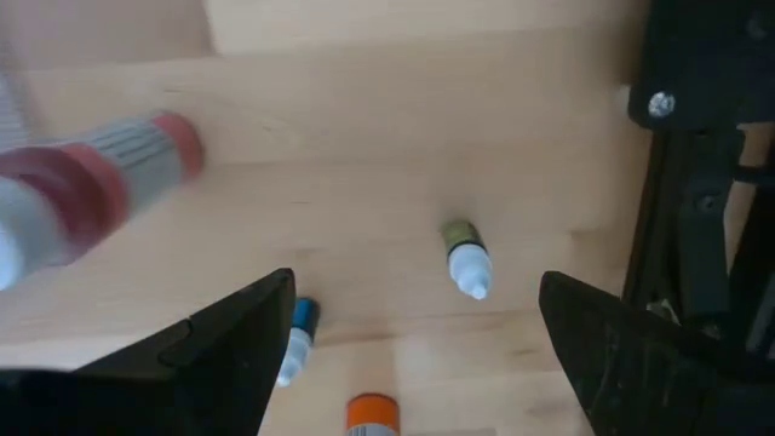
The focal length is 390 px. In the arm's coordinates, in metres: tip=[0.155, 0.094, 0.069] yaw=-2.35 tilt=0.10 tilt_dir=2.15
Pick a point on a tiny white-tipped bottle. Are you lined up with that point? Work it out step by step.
Tiny white-tipped bottle: at (466, 257)
Spot straight below the gripper: (412, 178)
Gap right in the image ~ 0.022 m
Gap up in the image ~ -0.021 m
Image right, in the arm's axes = (cos(yaw), sin(yaw)) = (cos(-2.35), sin(-2.35)) = (-0.703, -0.711)
Image up, in the arm's axes = (-sin(yaw), cos(yaw)) = (0.711, -0.703)
Move = gap right * image right + gap up * image up = 0.022 * (-0.703, -0.711) + (-0.021) * (0.711, -0.703) = (-0.030, -0.001) m
Target = tip + move = (0.155, 0.094) + (-0.030, -0.001) = (0.125, 0.093) m
Length of the move = sqrt((-0.030)**2 + (-0.001)**2) = 0.030 m
Lined up (within 0.02 m)? 0.030 >= 0.02, so no
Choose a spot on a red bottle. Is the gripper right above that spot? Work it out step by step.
Red bottle: at (84, 199)
Spot straight below the gripper: (412, 178)
Gap right in the image ~ -0.098 m
Gap up in the image ~ 0.020 m, after correcting for the viewing angle (in raw pixels, the point is below the landing spot)
Image right, in the arm's axes = (cos(yaw), sin(yaw)) = (cos(-2.35), sin(-2.35)) = (-0.703, -0.711)
Image up, in the arm's axes = (-sin(yaw), cos(yaw)) = (0.711, -0.703)
Move = gap right * image right + gap up * image up = -0.098 * (-0.703, -0.711) + 0.020 * (0.711, -0.703) = (0.083, 0.056) m
Target = tip + move = (0.155, 0.094) + (0.083, 0.056) = (0.238, 0.150) m
Length of the move = sqrt(0.083**2 + 0.056**2) = 0.100 m
Lined up (within 0.02 m)? 0.100 >= 0.02, so no
